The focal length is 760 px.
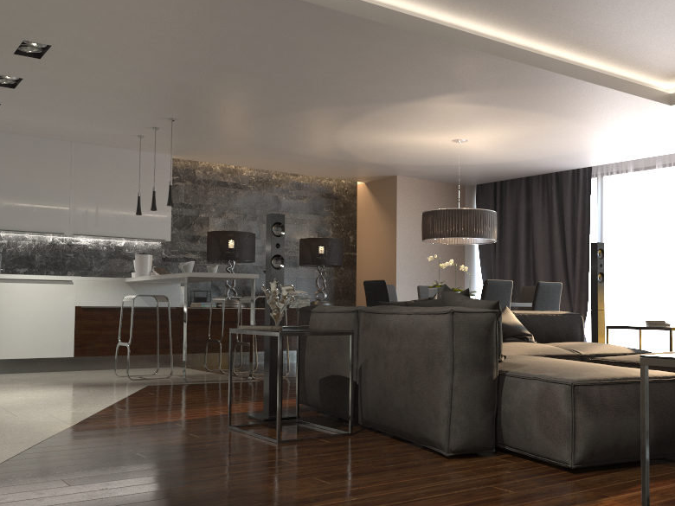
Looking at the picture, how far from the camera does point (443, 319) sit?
3.49 meters

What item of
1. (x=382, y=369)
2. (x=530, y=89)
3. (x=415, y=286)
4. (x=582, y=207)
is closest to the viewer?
(x=382, y=369)

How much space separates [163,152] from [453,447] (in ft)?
21.8

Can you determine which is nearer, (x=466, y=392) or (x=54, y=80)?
(x=466, y=392)

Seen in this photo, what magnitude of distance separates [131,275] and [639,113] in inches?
235

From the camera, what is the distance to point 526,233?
10442 mm

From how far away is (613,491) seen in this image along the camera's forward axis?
2760 mm

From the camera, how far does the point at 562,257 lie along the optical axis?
1000 centimetres

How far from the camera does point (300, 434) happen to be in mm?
4107

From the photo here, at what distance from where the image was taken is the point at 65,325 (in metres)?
8.21

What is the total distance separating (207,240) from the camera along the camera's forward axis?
959cm

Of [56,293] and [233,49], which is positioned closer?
[233,49]

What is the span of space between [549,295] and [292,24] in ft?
12.8

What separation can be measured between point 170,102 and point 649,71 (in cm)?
415

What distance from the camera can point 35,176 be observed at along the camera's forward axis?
849 cm

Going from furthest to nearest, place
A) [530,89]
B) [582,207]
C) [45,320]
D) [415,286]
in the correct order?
1. [415,286]
2. [582,207]
3. [45,320]
4. [530,89]

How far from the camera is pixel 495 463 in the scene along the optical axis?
331cm

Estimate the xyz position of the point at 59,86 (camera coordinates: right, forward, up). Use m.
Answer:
(-2.29, 6.56, 1.37)

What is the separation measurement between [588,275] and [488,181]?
1970mm

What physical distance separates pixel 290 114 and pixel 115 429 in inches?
149

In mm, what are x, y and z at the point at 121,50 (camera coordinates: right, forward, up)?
(-1522, 5590, 1436)

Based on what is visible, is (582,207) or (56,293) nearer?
(56,293)

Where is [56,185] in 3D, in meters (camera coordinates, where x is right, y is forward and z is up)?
(-3.04, 8.60, 0.73)
